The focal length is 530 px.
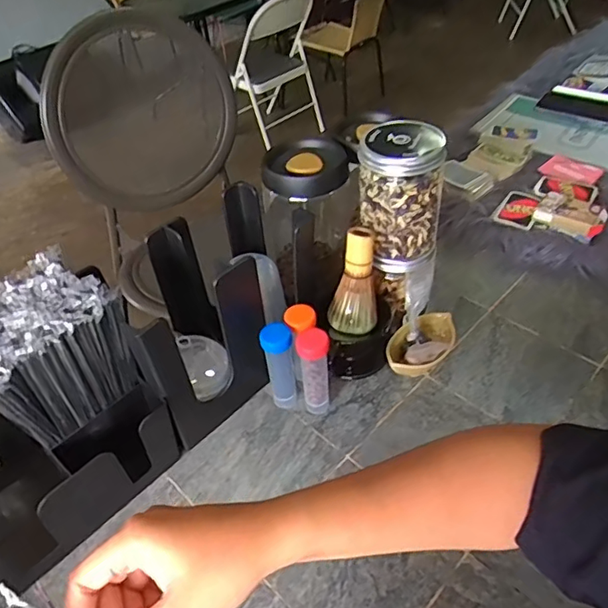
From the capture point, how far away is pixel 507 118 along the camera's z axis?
1.078 m

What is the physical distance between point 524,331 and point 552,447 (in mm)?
373

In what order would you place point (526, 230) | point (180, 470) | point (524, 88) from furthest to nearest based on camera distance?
point (524, 88)
point (526, 230)
point (180, 470)

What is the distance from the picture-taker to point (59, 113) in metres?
1.075

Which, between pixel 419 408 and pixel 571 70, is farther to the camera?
pixel 571 70

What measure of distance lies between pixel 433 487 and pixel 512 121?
0.938 metres

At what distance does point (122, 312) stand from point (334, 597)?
12.72 inches

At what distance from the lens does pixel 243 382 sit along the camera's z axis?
1.947ft

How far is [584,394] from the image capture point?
625 mm

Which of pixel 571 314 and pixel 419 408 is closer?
pixel 419 408

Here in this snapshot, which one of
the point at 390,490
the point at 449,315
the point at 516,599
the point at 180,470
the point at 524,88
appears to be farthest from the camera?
the point at 524,88

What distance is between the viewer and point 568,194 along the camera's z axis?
839mm

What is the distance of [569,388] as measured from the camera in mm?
634

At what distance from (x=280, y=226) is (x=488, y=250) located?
356 mm

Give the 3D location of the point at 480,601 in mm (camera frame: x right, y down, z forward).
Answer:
(157, 264, 469)

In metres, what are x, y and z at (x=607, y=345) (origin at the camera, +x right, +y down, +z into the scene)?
(0.387, 0.053, 0.673)

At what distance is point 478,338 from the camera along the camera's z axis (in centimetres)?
69.2

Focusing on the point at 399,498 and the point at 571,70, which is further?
the point at 571,70

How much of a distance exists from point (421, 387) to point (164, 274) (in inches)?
13.14

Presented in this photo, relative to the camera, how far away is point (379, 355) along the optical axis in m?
0.650

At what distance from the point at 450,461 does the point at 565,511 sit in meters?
0.070

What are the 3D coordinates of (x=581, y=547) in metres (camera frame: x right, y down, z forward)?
(0.158, 0.138, 0.300)

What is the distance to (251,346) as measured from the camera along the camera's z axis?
0.572m
